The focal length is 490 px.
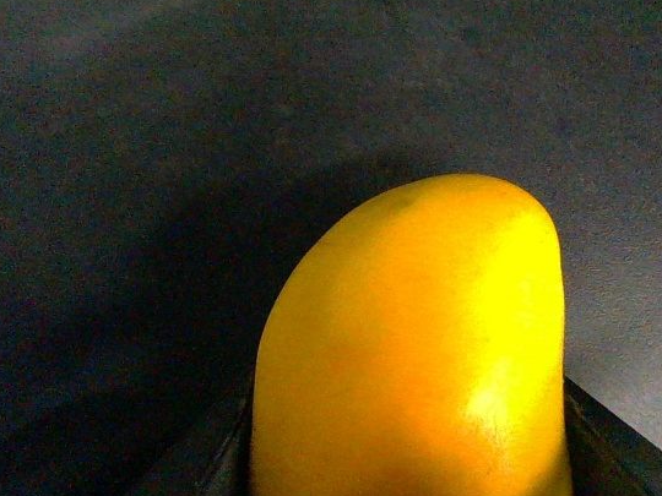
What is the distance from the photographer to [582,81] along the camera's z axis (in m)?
0.141

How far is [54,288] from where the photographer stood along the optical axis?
14.4cm

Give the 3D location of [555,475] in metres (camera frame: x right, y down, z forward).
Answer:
(0.034, 0.034, 0.070)

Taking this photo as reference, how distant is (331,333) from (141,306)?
0.288ft

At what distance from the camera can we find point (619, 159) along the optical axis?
0.447 ft

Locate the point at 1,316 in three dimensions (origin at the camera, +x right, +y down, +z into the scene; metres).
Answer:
(-0.096, 0.020, 0.144)

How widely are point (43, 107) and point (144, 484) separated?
134mm

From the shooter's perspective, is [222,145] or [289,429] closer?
[289,429]

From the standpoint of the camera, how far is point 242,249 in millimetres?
140

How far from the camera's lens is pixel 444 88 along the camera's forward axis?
0.143 m

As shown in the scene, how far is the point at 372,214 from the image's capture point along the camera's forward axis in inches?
3.16

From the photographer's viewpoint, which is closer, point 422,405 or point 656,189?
point 422,405

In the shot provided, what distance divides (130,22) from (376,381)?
0.478 ft

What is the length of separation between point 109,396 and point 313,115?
0.321 feet

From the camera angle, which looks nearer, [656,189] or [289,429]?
[289,429]

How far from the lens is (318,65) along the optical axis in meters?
0.147

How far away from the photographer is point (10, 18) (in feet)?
0.538
